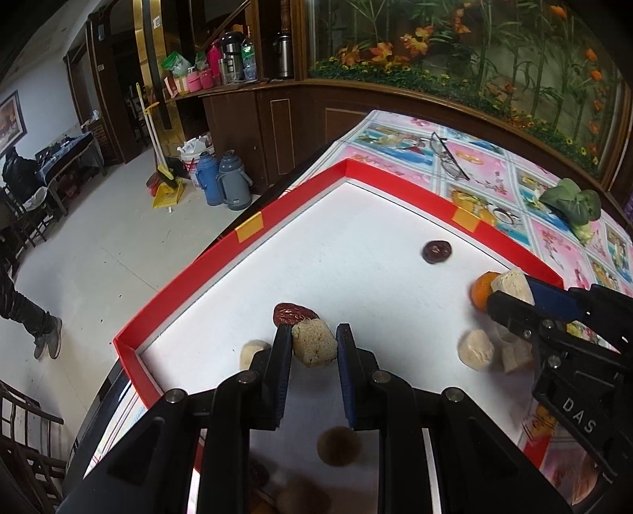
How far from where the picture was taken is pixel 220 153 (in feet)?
4.447

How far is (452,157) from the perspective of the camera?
315 millimetres

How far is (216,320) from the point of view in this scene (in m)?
0.145

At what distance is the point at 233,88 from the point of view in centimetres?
96.4

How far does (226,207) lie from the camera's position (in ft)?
4.820

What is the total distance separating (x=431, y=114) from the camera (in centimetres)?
83.8

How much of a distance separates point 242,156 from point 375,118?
3.697 ft

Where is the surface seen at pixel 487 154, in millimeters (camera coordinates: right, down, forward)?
(309, -201, 319)

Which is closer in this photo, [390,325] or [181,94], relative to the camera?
[390,325]

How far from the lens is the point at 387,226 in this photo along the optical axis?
0.203 metres

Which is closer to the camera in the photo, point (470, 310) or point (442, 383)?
point (442, 383)

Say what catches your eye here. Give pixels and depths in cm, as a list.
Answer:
- tan chunk [314, 343]: 11.0 cm

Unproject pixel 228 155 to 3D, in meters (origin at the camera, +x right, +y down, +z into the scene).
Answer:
(-0.470, -0.623, 1.193)

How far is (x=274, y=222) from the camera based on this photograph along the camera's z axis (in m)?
0.187

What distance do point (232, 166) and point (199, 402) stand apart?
1370 millimetres

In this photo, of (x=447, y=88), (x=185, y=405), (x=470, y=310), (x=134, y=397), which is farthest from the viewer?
(x=447, y=88)

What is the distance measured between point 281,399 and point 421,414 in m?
0.047

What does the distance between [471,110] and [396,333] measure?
114.3 cm
